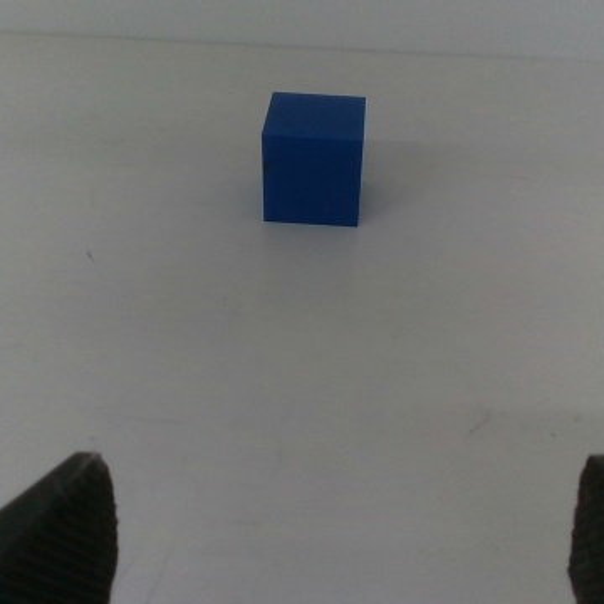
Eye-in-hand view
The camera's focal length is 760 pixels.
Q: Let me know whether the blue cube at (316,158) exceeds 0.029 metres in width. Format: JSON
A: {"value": true}
